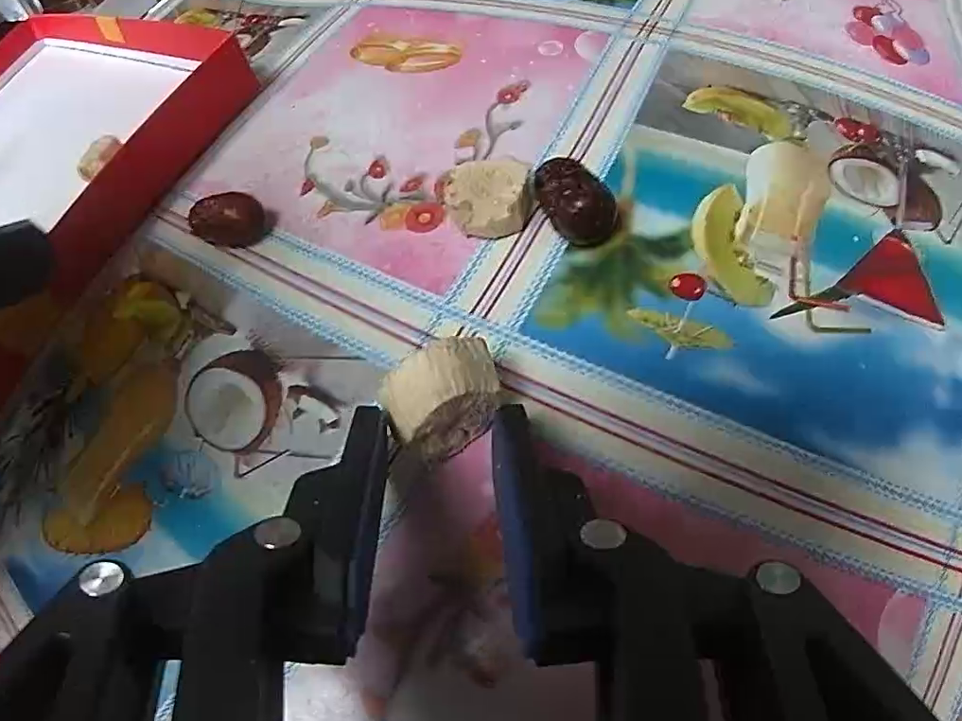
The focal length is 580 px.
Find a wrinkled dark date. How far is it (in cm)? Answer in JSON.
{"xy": [573, 201], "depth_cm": 14.5}
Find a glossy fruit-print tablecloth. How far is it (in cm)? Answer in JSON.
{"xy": [868, 468], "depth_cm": 10.0}
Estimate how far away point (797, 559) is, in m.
0.095
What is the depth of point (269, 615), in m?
0.061
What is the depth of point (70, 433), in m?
0.158
